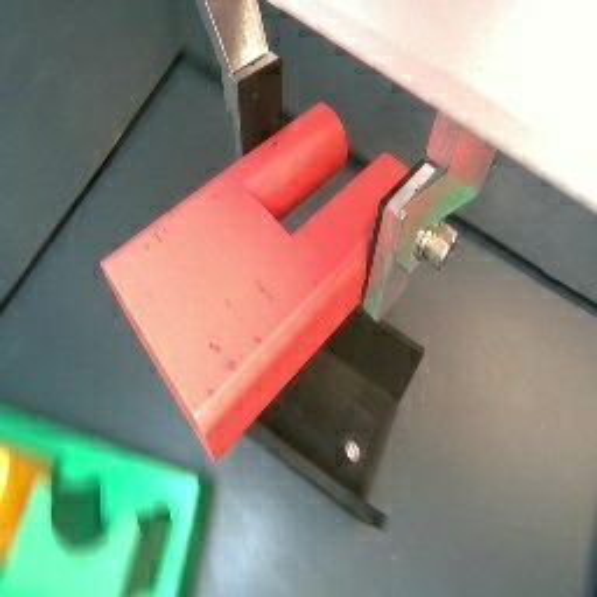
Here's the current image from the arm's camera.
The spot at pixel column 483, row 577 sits 10.6in from the camera.
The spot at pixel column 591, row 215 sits 12.2in from the camera.
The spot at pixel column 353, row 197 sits 5.8in from the camera.
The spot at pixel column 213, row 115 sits 15.1in from the camera.
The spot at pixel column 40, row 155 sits 12.6in from the camera.
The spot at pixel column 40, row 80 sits 12.4in from the camera.
